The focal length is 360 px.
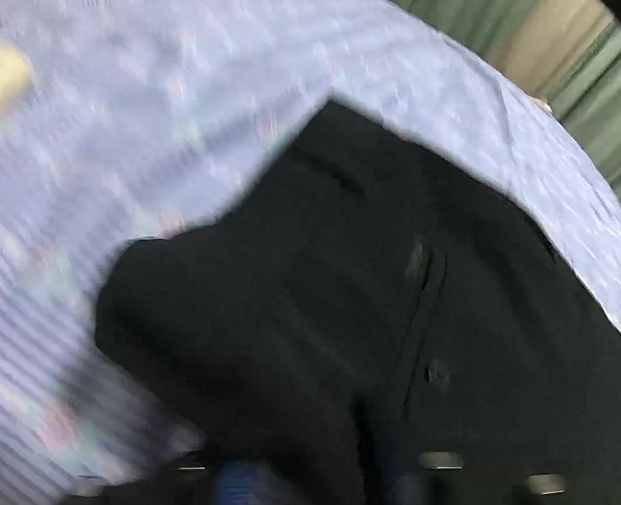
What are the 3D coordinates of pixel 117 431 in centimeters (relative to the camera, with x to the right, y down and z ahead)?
(-6.2, 5.4, 9.0)

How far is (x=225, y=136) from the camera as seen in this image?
0.574 feet

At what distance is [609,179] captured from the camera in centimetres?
152.6

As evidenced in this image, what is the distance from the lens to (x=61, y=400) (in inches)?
3.44

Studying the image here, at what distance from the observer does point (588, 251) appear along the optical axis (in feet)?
1.015

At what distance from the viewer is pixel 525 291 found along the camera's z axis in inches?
7.34

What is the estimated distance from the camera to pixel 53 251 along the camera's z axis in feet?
0.368

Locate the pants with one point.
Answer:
(318, 316)

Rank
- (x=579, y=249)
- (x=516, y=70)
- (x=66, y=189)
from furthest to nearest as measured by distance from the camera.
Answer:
(x=516, y=70), (x=579, y=249), (x=66, y=189)

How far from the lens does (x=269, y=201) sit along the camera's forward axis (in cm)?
16.1

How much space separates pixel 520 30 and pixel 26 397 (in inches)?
82.46

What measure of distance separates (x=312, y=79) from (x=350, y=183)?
99mm

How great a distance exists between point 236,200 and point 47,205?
86 mm

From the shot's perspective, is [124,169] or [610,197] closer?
[124,169]

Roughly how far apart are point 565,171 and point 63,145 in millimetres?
631

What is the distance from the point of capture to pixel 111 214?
0.425 ft

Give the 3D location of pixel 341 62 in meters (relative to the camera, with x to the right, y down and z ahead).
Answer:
(0.025, -0.160, 0.268)

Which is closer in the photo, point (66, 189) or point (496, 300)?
point (66, 189)
